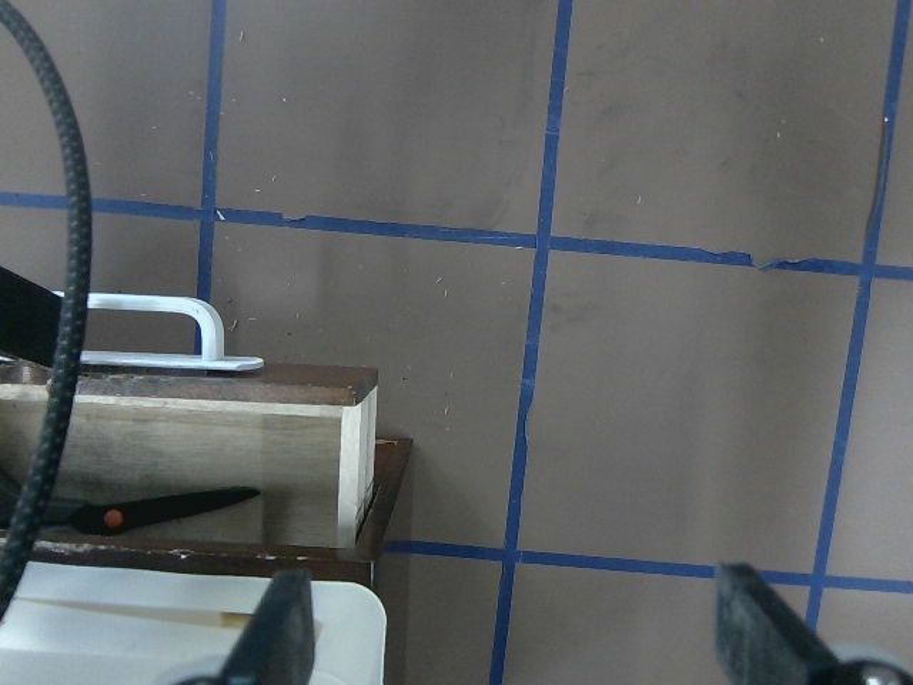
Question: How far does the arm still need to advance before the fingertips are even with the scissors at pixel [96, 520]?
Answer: Something like 18.5 cm.

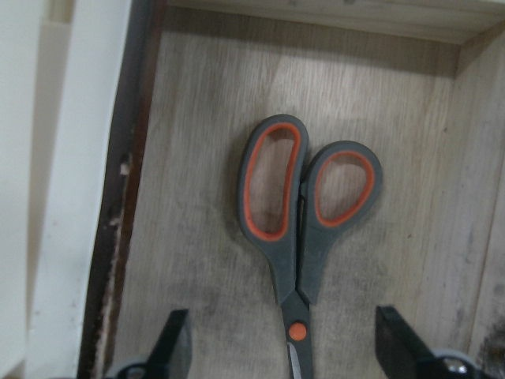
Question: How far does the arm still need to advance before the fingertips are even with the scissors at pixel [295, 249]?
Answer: Something like 4.5 cm.

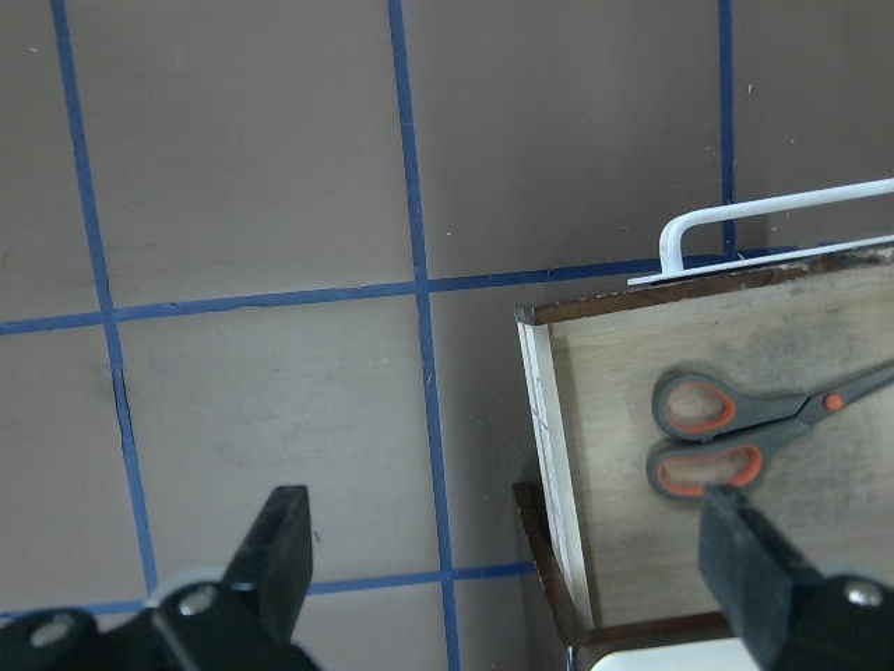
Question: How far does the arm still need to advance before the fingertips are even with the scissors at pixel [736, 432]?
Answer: Something like 22.7 cm.

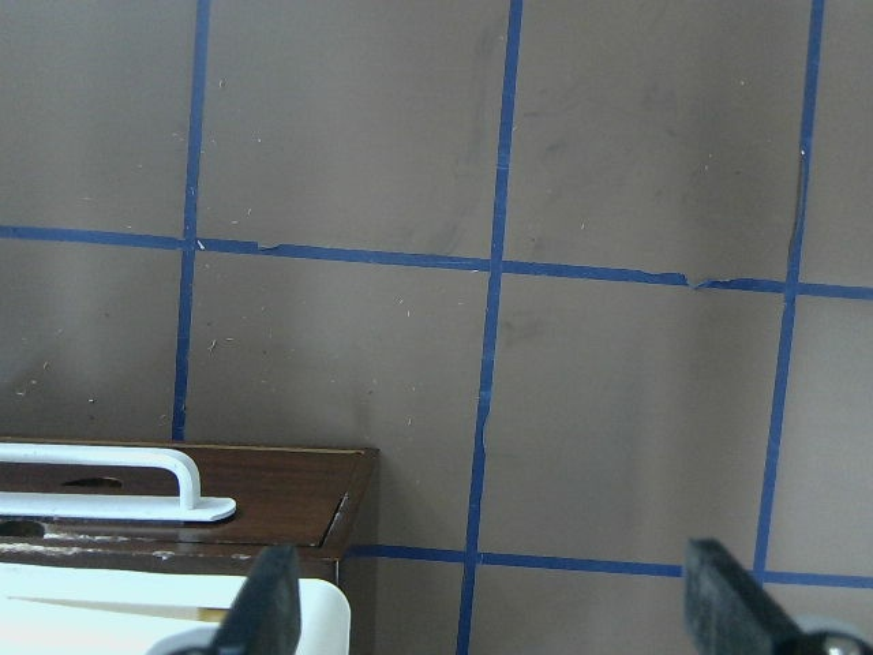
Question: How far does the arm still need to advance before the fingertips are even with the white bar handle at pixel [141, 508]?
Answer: Something like 21.2 cm.

